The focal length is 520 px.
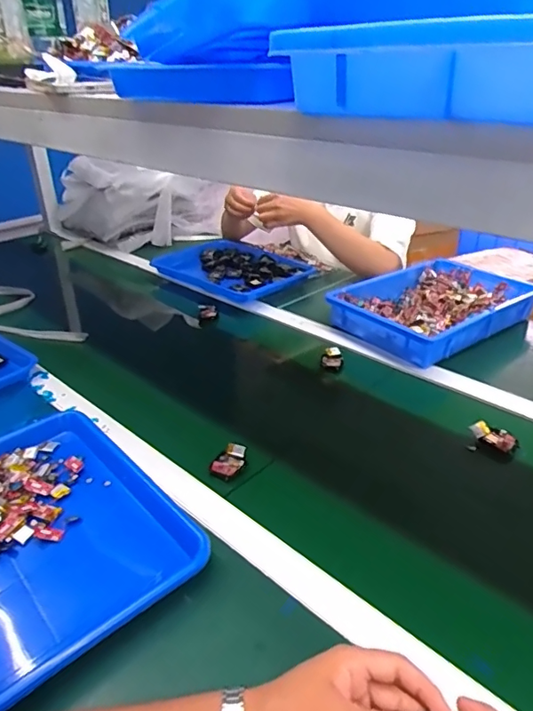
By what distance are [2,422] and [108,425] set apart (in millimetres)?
157

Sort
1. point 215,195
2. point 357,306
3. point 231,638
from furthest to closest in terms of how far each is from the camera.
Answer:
point 215,195 → point 357,306 → point 231,638

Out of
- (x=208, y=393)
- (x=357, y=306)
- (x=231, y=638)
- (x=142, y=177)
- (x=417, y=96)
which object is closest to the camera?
(x=417, y=96)

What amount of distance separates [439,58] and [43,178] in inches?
53.49

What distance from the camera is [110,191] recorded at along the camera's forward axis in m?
1.278

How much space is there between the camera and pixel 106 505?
0.589 metres

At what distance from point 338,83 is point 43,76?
20.16 inches

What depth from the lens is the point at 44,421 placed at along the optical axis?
68.2 centimetres

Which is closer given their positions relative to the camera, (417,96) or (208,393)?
(417,96)

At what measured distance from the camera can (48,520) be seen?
56.3cm

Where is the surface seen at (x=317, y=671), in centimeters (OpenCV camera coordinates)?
(3.6, 22.4, 36.8)

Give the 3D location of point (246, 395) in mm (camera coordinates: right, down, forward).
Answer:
(-91, 179, 2353)

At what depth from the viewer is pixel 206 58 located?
0.400 m

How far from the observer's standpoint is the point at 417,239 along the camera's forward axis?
2523 millimetres

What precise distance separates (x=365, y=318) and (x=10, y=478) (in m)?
0.592

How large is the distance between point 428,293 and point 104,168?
3.023 feet

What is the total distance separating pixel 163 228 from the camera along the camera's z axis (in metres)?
1.360

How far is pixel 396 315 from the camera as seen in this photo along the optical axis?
0.950 metres

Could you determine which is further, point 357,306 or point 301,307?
point 301,307

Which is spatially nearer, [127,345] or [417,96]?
[417,96]

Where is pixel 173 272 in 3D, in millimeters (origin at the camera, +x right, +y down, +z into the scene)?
(-213, -191, 1192)

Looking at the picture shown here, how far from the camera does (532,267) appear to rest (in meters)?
2.333

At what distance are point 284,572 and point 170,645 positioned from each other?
281 mm
